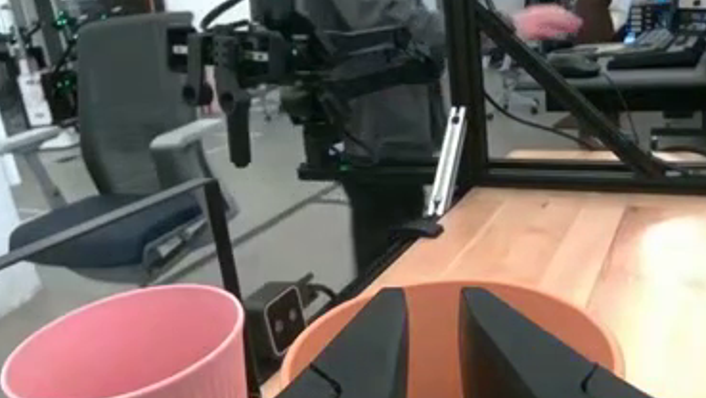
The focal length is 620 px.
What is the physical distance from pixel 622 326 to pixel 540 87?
1.283 ft

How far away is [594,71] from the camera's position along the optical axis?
4.394 ft

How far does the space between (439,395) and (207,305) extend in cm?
10.1

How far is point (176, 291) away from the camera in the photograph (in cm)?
25.5

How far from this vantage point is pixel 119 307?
25.4 cm

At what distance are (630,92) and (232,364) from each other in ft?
3.956

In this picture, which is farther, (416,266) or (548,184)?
(548,184)

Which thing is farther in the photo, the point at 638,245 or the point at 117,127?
the point at 117,127

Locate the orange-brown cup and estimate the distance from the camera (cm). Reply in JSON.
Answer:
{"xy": [437, 377], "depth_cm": 19.7}

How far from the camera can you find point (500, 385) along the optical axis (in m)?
0.081

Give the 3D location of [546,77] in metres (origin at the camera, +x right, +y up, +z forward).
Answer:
(0.236, 0.148, 0.749)

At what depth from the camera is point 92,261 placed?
181.9 centimetres

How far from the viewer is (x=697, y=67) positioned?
1.235 metres

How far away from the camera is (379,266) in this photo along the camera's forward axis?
0.625m

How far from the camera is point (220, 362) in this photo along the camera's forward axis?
21.3 cm

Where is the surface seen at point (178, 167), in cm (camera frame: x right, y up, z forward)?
(-53.6, 9.7, 195.9)

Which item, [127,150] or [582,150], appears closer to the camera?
[582,150]

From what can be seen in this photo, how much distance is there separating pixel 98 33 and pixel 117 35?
0.228 feet
